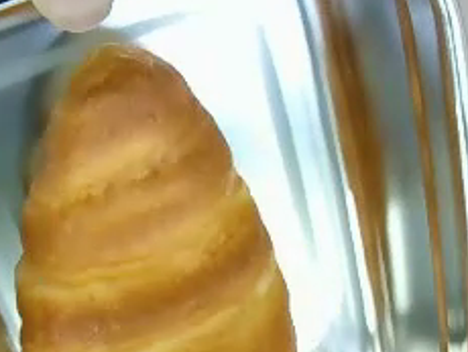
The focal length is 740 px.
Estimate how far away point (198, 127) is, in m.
0.15
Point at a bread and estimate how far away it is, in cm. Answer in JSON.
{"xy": [155, 287], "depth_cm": 15.2}
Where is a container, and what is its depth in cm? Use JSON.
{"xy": [450, 161], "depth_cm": 14.2}
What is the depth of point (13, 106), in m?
0.17
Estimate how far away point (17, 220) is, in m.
0.18
